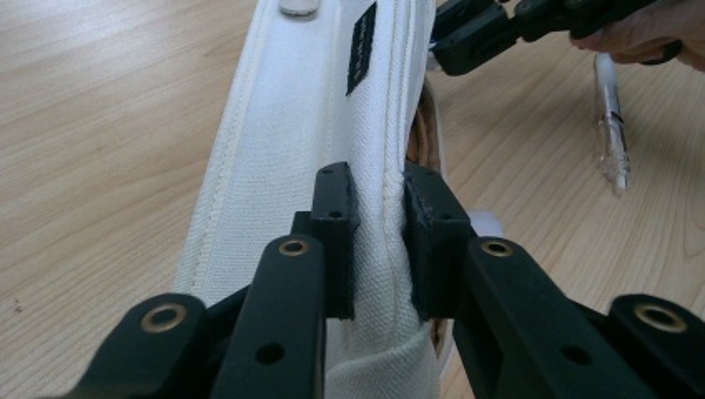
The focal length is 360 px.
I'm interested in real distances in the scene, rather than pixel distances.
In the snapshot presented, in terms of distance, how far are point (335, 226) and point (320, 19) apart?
187 millimetres

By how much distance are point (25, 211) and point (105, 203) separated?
3.2 centimetres

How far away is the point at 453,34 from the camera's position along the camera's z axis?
193 millimetres

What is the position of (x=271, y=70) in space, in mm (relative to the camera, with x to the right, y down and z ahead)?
(-47, -76, 214)

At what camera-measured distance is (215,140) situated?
0.620 feet

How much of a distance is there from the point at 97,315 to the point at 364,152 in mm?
127

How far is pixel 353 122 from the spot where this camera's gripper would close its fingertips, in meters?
0.038

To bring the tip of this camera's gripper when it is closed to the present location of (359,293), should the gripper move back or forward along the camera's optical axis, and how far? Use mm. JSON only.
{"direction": "back", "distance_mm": 20}

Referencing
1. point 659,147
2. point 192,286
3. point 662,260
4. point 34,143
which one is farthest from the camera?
point 659,147

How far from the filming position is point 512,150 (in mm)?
226

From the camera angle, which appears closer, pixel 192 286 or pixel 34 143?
pixel 192 286

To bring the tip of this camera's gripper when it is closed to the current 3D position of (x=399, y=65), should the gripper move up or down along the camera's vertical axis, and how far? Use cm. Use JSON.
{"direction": "up", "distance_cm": 5.6}

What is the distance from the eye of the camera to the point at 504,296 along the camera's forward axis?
62mm

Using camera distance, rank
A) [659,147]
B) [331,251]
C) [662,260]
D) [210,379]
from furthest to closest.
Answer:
[659,147] → [662,260] → [331,251] → [210,379]

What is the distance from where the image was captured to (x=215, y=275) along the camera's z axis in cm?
15.3

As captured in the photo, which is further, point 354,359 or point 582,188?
point 582,188

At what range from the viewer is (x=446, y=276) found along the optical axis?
0.084 meters

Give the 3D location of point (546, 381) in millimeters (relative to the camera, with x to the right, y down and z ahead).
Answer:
(25, 24, 46)

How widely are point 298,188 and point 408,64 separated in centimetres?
7.7

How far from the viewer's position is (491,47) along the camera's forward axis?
18.9 centimetres

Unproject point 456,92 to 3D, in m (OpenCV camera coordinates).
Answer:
(0.072, -0.073, 0.245)

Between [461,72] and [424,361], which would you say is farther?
[461,72]

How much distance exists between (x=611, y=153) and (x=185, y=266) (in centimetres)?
25.8

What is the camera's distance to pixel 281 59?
21.8cm

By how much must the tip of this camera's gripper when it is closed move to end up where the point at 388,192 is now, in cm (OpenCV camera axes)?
(0.0, -0.9, -0.9)

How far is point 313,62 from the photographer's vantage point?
0.701 feet

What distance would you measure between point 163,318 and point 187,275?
3.90 inches
